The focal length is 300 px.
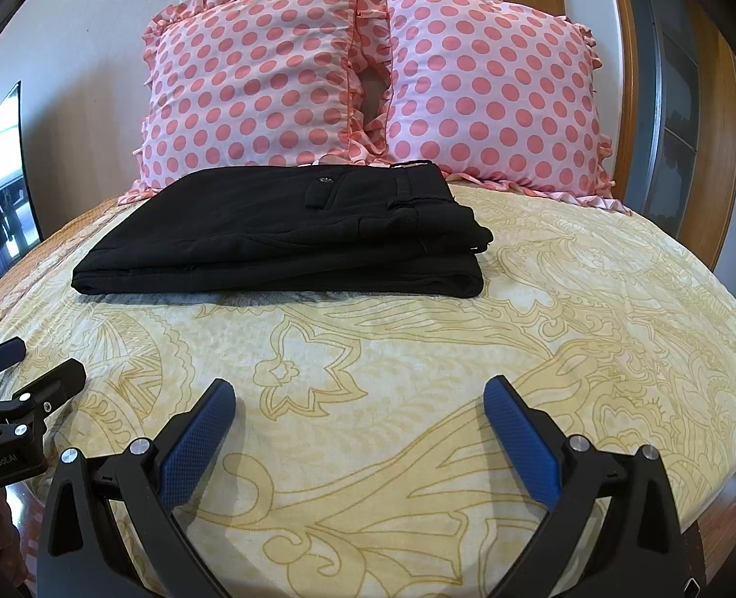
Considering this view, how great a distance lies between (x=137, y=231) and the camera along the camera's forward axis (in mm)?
192

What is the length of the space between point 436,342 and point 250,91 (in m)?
0.45

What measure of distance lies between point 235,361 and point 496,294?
0.15 m

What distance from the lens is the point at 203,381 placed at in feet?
0.39

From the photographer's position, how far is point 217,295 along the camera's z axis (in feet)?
0.55

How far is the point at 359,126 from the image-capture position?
409 millimetres

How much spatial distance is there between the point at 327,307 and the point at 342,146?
328 mm

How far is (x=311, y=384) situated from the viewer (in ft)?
0.40

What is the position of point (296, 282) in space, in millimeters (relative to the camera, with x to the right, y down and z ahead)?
(-41, -9, 168)

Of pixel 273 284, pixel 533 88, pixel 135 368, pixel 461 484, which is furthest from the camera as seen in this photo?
pixel 533 88

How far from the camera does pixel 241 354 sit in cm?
13.3

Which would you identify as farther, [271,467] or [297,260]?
[297,260]

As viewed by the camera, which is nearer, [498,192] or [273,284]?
[273,284]

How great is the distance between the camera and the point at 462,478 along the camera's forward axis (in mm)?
87

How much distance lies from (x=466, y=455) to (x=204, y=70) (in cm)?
58.5

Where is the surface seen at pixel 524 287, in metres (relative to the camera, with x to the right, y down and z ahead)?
(0.101, -0.007, 0.174)

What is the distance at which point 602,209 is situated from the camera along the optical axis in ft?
1.19

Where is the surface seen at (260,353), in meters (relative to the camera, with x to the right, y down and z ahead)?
(-0.051, 0.026, 0.134)

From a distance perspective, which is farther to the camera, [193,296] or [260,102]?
[260,102]

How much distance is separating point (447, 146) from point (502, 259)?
0.25 metres

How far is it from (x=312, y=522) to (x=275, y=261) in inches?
5.05

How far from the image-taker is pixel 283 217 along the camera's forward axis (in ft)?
0.65

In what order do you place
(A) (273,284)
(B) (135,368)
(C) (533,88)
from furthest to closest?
(C) (533,88)
(A) (273,284)
(B) (135,368)
